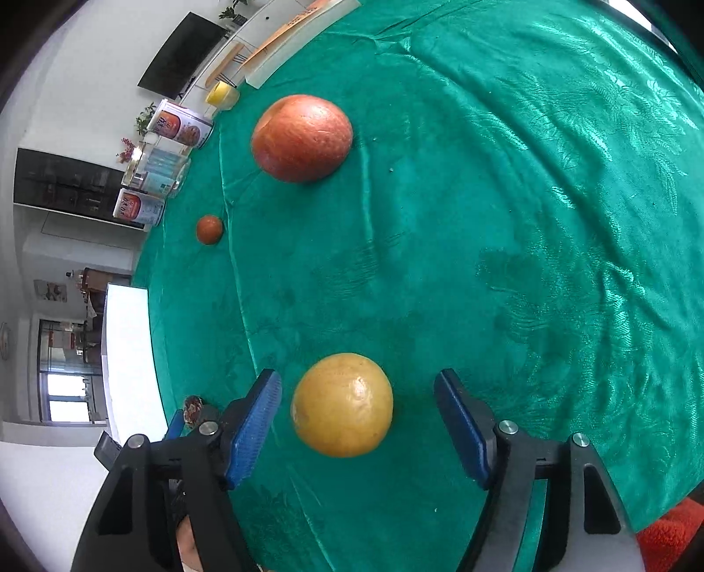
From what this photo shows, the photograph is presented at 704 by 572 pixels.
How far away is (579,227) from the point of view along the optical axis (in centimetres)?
9.1

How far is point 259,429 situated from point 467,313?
0.103 m

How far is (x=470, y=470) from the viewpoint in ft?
0.220

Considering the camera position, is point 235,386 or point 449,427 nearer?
point 449,427

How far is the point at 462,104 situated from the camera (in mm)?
126

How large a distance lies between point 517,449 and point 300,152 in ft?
0.613

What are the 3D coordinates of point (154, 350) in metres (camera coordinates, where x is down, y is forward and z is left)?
(0.087, 0.397, 0.376)

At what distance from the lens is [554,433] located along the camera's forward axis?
8.9cm

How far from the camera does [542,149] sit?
0.328 feet

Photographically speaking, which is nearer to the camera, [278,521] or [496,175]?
[496,175]

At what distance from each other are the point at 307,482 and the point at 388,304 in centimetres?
14.6

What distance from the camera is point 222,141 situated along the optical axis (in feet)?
1.060

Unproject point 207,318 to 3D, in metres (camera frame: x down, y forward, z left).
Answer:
(0.016, 0.268, 0.163)

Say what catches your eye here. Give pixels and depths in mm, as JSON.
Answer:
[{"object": "small brown-orange fruit", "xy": [209, 229], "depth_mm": 248}, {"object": "big red apple", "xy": [302, 137], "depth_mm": 144}, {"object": "yellow orange", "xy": [342, 405], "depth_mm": 105}]

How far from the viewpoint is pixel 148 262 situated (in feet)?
1.591

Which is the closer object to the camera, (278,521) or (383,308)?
(383,308)

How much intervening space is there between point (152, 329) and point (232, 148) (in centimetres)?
36.1

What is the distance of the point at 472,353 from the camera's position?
4.65 inches
